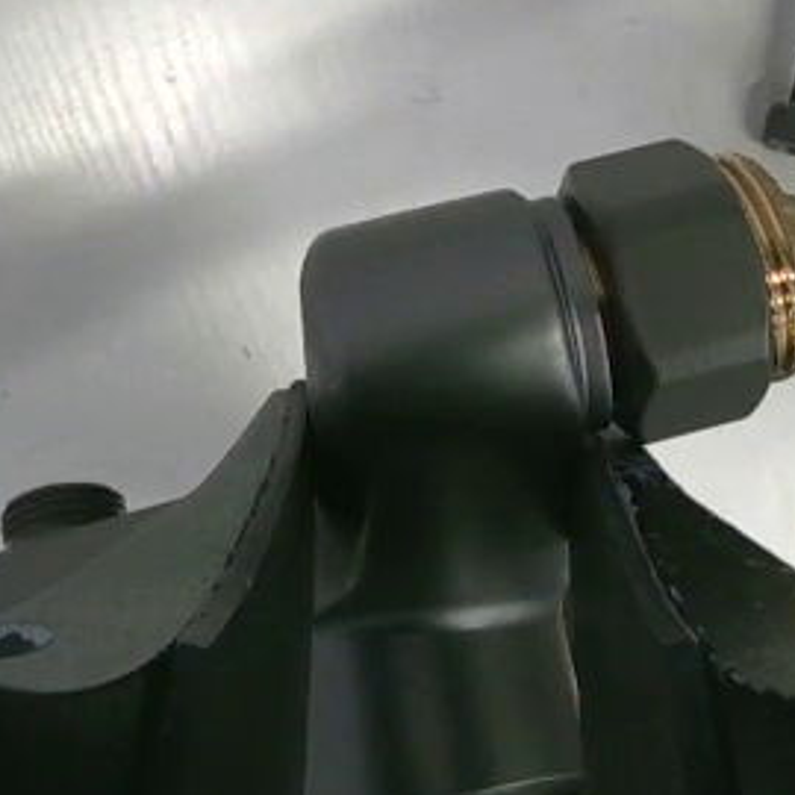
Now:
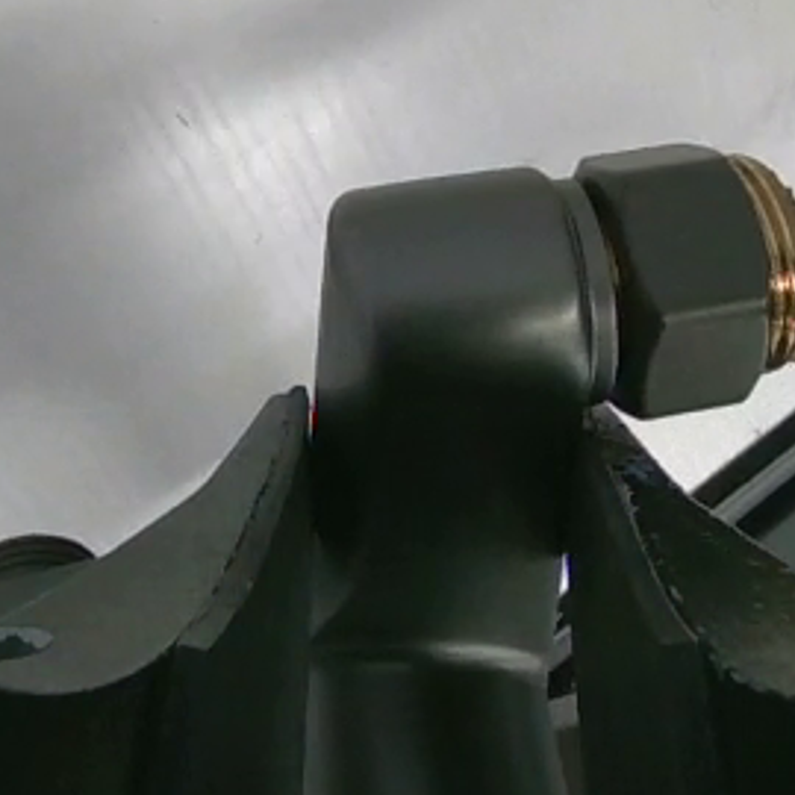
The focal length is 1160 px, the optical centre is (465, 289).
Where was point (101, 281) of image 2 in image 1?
[162, 486]
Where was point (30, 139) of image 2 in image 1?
[119, 350]
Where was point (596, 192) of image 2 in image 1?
moved
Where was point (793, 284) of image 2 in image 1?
moved
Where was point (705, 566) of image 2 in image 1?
on the gripper
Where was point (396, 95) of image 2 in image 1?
hidden
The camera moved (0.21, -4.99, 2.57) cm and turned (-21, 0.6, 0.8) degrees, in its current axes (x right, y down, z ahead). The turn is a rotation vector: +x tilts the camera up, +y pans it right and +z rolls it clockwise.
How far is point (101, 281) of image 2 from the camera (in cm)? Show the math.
In image 1: (162, 486)
Lens distortion: small
Without the rotation = (162, 486) rotated by (21, -0.6, -0.8) degrees = (147, 60)
Shift in y = 60 - 281 = -221 px
Pixels from centre = 60 - 289 = -229 px
Depth = (focal length * move down - pixels from centre * move ahead) / shift = (1160 * (-4.99) - (-229) * 2.57) / (-221) = (-5788.4 - (-588.53)) / (-221) = -5199.87 / (-221) = 23.5 cm
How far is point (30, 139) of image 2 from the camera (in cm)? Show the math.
In image 1: (119, 350)
Lens distortion: small
Without the rotation = (119, 350) rotated by (21, -0.6, -0.8) degrees = (86, -83)
Shift in y = -83 - 139 = -222 px
Pixels from centre = -83 - 289 = -372 px
Depth = (focal length * move down - pixels from centre * move ahead) / shift = (1160 * (-4.99) - (-372) * 2.57) / (-222) = (-5788.4 - (-956.04)) / (-222) = -4832.36 / (-222) = 21.8 cm
